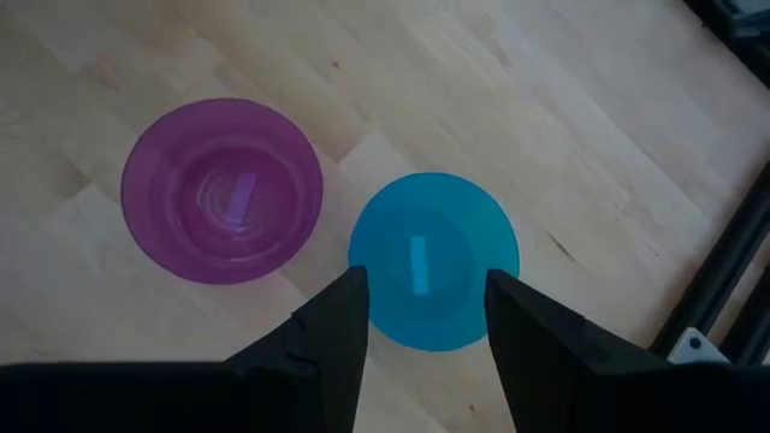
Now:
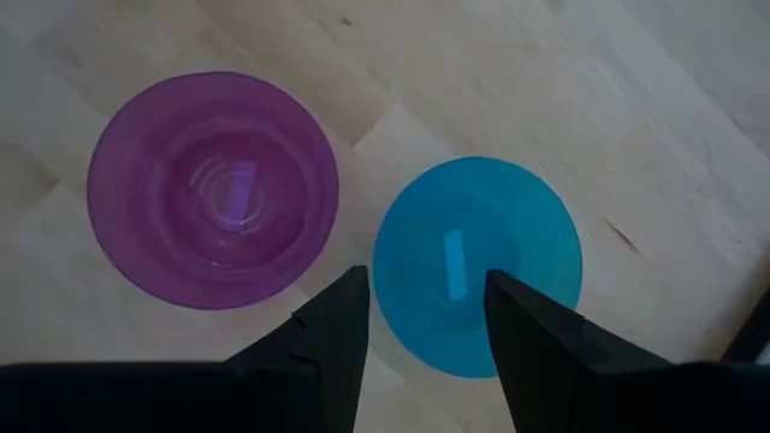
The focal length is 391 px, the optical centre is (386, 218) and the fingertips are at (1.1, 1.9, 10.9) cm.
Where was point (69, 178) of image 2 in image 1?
[101, 179]
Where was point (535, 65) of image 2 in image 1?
[489, 106]
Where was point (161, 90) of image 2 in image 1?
[185, 111]
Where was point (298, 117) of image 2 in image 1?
[293, 137]
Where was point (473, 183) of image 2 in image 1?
[433, 195]
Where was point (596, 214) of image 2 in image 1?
[539, 228]
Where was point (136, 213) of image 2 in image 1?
[157, 208]
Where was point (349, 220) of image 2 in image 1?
[328, 222]
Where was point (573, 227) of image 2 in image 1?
[513, 236]
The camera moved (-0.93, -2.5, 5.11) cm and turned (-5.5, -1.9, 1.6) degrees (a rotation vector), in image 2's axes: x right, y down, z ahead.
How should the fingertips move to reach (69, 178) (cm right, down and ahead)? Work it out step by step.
In image 1: (101, 179)
Lens distortion: small
Corrected for the turn = (101, 179) rotated by (5.5, 1.9, -1.6) degrees = (115, 150)
Parallax in x = 115 − 69 = 46 px
Pixels from centre = 115 − 386 = -271 px
Depth = (focal length × move right − pixels from centre × move ahead) ÷ parallax = (391 × (-0.93) − (-271) × 5.11) ÷ 46 = (-363.63 − (-1384.81)) ÷ 46 = 1021.18 ÷ 46 = 22.2 cm
Right of the camera ≈ -18.3 cm
Down from the camera ≈ -2.3 cm
Offset = (right, down, depth) − fingertips = (-18.3, -2.3, 22.2) − (1.1, 1.9, 10.9) = (-19.4, -4.2, 11.3) cm
If I closed now, would that point be between the fingertips? no
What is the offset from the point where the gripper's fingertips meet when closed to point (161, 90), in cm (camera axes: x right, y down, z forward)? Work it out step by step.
In image 1: (185, 111)
Lens distortion: small
Corrected for the turn = (185, 111) rotated by (5.5, 1.9, -1.6) degrees = (192, 77)
Parallax in x = 192 − 161 = 31 px
Pixels from centre = 192 − 386 = -194 px
Depth = (focal length × move right − pixels from centre × move ahead) ÷ parallax = (391 × (-0.93) − (-194) × 5.11) ÷ 31 = (-363.63 − (-991.34)) ÷ 31 = 627.71 ÷ 31 = 20.2 cm
Right of the camera ≈ -11.8 cm
Down from the camera ≈ -6.7 cm
Offset = (right, down, depth) − fingertips = (-11.8, -6.7, 20.2) − (1.1, 1.9, 10.9) = (-12.9, -8.6, 9.3) cm
If I closed now, would that point be between the fingertips? no
